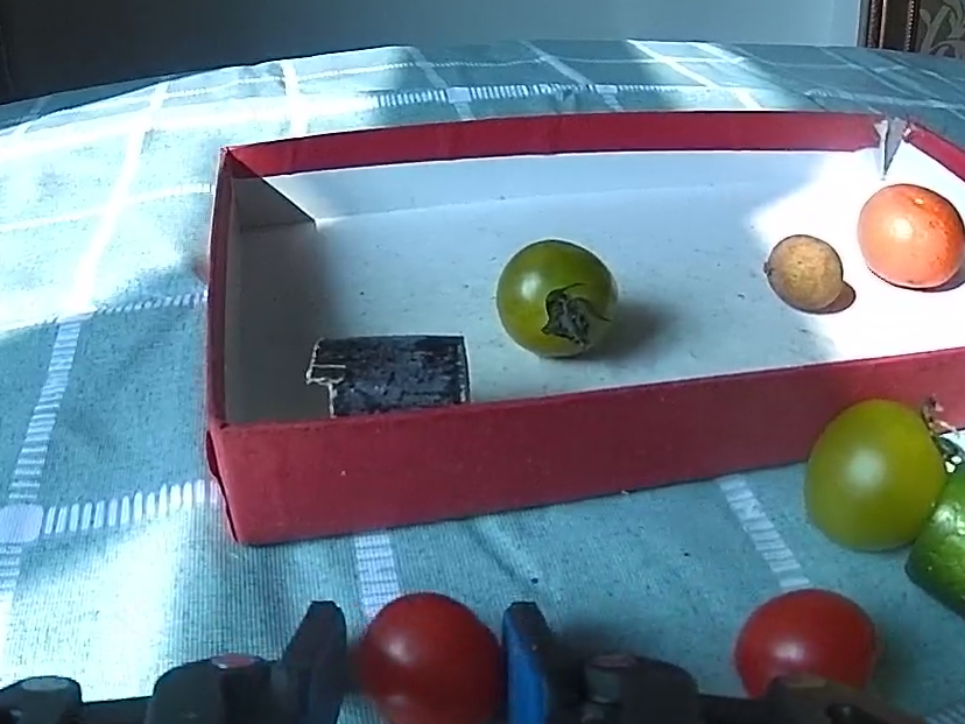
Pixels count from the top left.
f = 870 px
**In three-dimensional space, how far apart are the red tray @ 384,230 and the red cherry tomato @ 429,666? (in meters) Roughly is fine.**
Around 0.22 meters.

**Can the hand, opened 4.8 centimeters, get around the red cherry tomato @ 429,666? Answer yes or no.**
Yes.

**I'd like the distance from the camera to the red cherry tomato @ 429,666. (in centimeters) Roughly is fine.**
Around 14 centimeters.

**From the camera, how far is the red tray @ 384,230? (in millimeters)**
Around 326 millimeters.

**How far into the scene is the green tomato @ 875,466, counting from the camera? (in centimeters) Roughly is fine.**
Around 17 centimeters.

